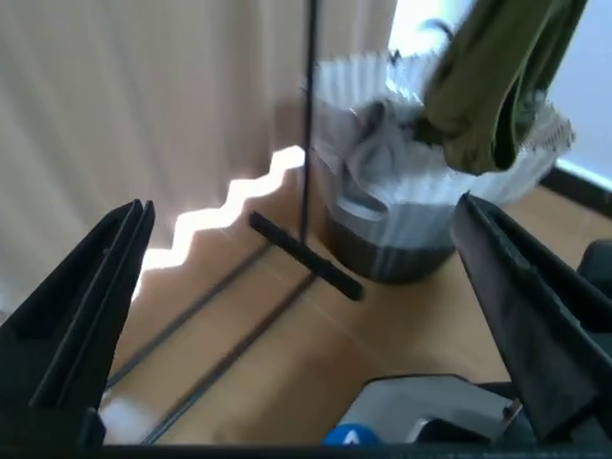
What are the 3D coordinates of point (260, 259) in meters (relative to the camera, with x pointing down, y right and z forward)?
(0.078, -0.122, 1.082)

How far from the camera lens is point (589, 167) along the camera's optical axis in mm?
1228

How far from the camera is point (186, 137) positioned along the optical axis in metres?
0.917

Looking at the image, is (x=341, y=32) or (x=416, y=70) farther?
(x=341, y=32)

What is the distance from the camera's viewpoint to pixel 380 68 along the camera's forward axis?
916mm

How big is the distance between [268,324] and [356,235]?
29.3 cm

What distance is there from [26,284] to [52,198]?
0.670 ft

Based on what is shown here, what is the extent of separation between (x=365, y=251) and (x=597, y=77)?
76.6cm

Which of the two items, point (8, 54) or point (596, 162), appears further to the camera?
point (596, 162)

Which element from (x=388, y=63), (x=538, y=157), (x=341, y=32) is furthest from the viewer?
(x=341, y=32)

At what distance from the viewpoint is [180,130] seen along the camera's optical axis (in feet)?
2.927

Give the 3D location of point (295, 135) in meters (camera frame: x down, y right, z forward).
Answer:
(-0.284, -0.036, 1.244)

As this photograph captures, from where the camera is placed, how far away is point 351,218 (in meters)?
0.874

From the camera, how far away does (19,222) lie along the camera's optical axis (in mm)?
714

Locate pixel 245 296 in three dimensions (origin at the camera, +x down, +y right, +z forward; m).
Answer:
(0.165, -0.152, 1.009)

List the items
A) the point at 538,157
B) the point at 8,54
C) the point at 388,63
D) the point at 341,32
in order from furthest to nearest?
the point at 341,32, the point at 388,63, the point at 538,157, the point at 8,54

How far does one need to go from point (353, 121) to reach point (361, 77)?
0.293m

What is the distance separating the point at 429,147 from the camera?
73.0cm

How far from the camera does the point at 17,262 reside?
0.744 m

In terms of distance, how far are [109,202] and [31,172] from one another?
187 millimetres

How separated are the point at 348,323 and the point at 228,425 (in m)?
0.352

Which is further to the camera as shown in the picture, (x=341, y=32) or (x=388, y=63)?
(x=341, y=32)

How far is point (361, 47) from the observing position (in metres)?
1.254
